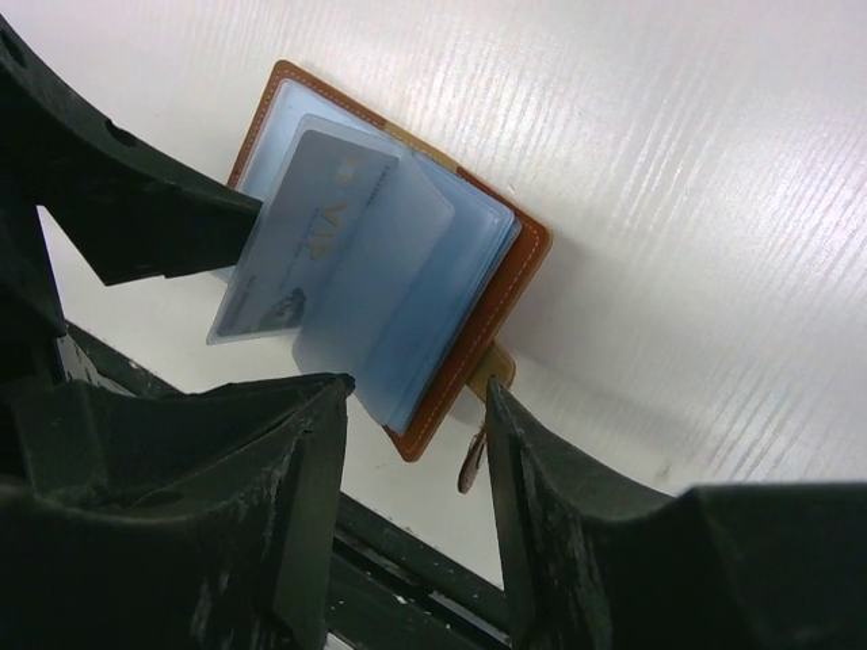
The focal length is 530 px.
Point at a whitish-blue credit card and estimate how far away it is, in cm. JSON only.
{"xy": [332, 175], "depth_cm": 19.2}
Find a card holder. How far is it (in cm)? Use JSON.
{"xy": [474, 358], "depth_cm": 20.8}
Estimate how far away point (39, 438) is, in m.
0.085
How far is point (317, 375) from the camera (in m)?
0.178
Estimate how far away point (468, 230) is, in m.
0.200
